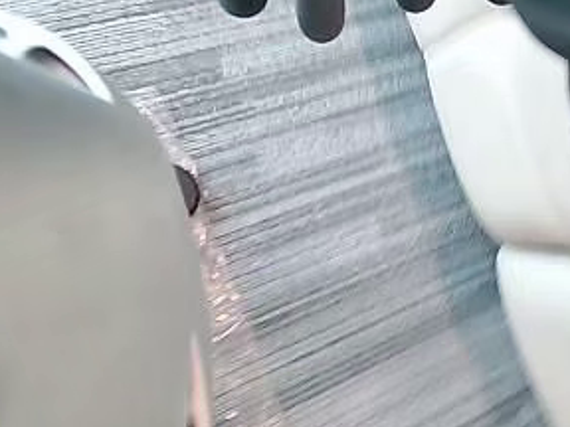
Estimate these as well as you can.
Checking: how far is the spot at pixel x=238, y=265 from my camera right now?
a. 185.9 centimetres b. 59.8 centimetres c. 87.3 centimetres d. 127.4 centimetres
b.
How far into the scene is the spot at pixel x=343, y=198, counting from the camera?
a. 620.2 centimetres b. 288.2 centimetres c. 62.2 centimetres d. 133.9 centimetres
c.
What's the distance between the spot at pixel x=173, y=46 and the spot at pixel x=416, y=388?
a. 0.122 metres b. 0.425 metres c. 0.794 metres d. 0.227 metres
b.
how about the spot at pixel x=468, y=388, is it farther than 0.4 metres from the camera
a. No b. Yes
b.
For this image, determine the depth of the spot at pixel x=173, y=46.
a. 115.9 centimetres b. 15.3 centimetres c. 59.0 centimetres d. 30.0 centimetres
c.
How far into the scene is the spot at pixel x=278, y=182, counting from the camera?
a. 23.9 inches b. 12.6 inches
a.
